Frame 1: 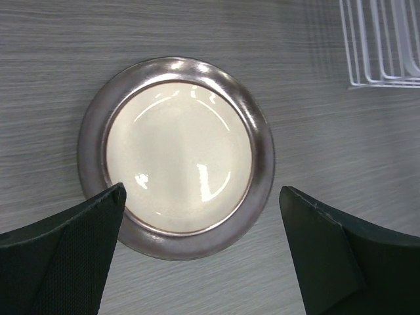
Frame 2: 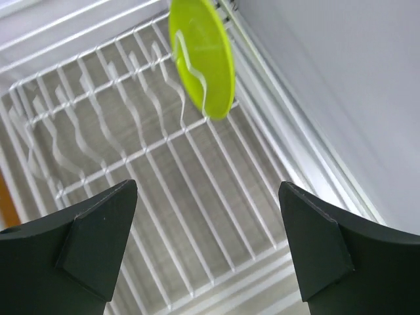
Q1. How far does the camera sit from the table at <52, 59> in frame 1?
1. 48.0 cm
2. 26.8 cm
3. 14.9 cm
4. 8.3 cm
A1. 2

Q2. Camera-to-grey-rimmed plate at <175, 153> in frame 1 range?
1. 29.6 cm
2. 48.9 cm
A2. 1

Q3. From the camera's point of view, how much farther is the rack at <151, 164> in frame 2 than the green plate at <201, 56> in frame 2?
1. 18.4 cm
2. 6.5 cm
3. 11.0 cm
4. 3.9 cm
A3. 2

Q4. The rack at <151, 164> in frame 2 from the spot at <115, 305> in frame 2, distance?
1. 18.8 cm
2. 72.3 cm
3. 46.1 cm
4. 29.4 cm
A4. 1

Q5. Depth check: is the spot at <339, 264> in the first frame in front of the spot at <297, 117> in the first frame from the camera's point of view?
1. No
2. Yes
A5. 2

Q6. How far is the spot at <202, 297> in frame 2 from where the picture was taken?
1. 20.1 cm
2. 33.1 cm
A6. 2

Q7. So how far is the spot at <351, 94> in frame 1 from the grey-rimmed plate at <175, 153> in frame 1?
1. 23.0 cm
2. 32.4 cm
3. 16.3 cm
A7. 2

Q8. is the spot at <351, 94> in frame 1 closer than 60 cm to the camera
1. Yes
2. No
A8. 1

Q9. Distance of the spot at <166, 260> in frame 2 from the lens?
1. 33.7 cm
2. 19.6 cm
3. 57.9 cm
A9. 1

